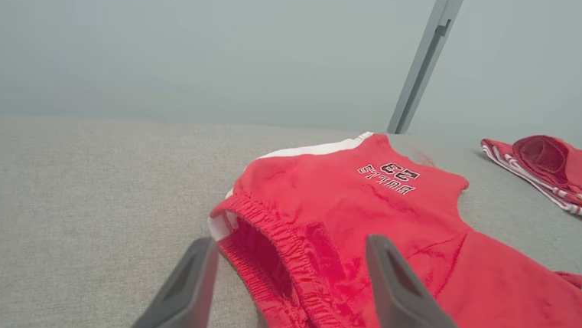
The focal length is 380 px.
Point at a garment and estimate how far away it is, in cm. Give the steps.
Location: (558, 167)
Edges: (545, 195), (577, 148)
Size in pixels = sqrt((577 - 545)^2 + (195 - 148)^2) = 57 px
Physical size: about 7.5 cm
Depth = focal length * physical size / size in pixels = 380 * 7.5 / 57 = 50.0 cm
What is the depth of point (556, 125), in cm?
111.4
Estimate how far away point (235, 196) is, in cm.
25.5
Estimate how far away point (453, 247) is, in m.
0.319
